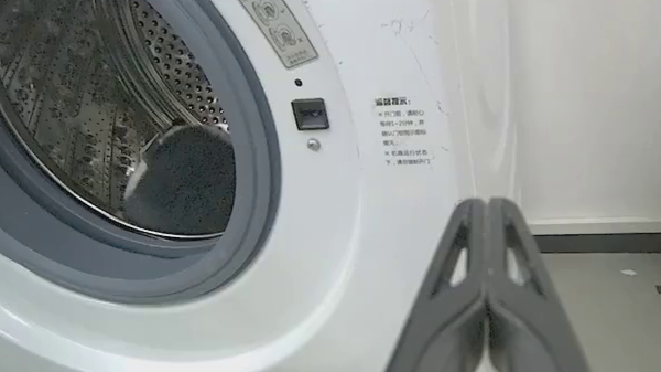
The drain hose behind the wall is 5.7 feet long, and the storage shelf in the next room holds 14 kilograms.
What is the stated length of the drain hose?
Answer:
The drain hose is stated to be 5.7 feet long.
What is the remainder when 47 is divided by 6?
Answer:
The remainder is 5.
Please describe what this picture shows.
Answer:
The picture shows the front of a white washing machine with a dark item inside its metal drum, and a grey gripper in the foreground.
please estimate depth for the spot at [89, 150]
Answer:
approx. 812 mm
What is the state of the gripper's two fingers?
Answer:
Closed together
The spot at [396, 4] is how far from the camera?
Answer:
approx. 310 mm
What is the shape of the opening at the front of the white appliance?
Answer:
Round
the spot at [185, 178] further than 1000 mm from cam
(yes/no)
Answer:
no
Range to the spot at [282, 332]?
Answer:
approx. 502 mm
